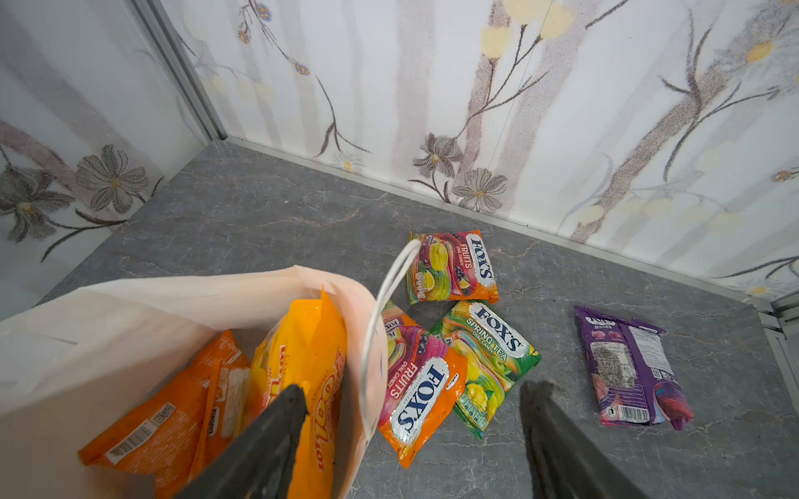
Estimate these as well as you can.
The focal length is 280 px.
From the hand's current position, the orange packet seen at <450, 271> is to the right.
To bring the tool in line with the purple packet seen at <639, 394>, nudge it right.
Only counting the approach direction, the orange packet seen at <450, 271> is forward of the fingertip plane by 31.7 cm.
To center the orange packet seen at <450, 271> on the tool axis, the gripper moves 6.8 cm to the right and 14.8 cm down.
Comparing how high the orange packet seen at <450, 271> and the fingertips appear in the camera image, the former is higher.
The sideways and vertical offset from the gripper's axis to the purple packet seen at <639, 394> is 30.8 cm to the right and 24.8 cm down.
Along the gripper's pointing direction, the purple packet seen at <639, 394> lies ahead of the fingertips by 19.1 cm.
